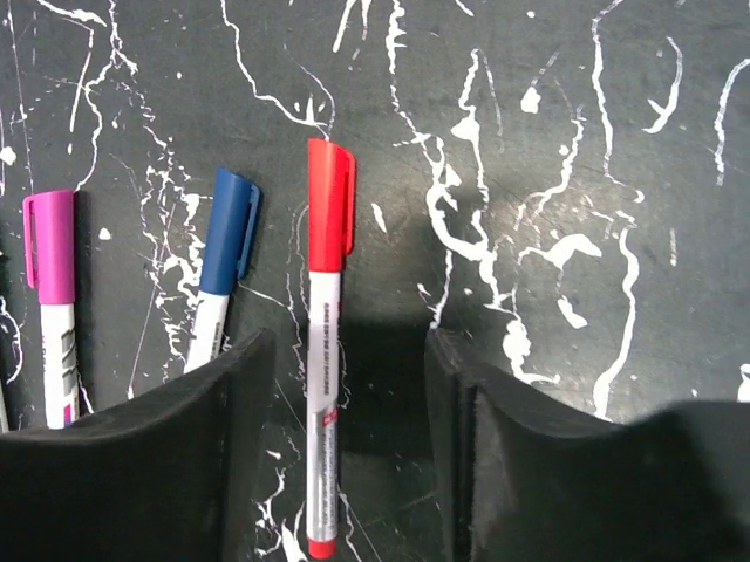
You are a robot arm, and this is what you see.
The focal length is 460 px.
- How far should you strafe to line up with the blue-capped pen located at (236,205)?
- 1.4 inches to the left
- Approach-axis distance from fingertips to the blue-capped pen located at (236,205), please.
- 1.3 inches
